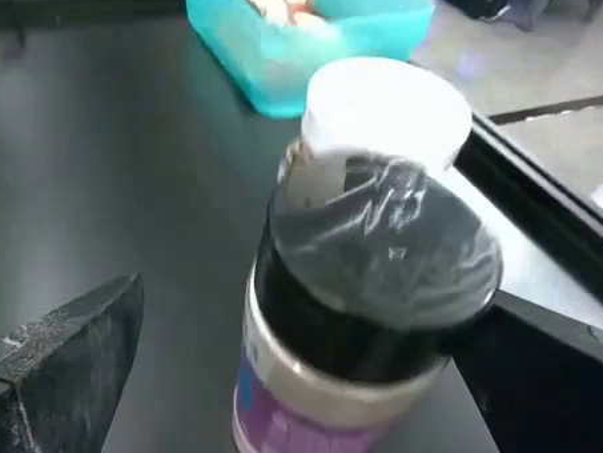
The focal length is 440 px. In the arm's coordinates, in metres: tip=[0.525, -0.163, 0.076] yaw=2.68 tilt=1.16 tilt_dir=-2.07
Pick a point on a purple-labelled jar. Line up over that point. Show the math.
Purple-labelled jar: at (369, 332)
Spot straight below the gripper: (300, 293)
Error right in the picture: about 0.005 m
Error up in the picture: about -0.029 m
Picture right, in the arm's axes = (cos(yaw), sin(yaw)) = (cos(2.68), sin(2.68)) = (-0.895, 0.445)
Picture up, in the arm's axes = (-sin(yaw), cos(yaw)) = (-0.445, -0.895)
Move = error right * picture right + error up * picture up = 0.005 * (-0.895, 0.445) + (-0.029) * (-0.445, -0.895) = (0.008, 0.028) m
Target = tip + move = (0.525, -0.163) + (0.008, 0.028) = (0.533, -0.135) m
Length of the move = sqrt(0.008^2 + 0.028^2) = 0.029 m
Lined up before the move (within 0.02 m)? 0.029 >= 0.02, so no
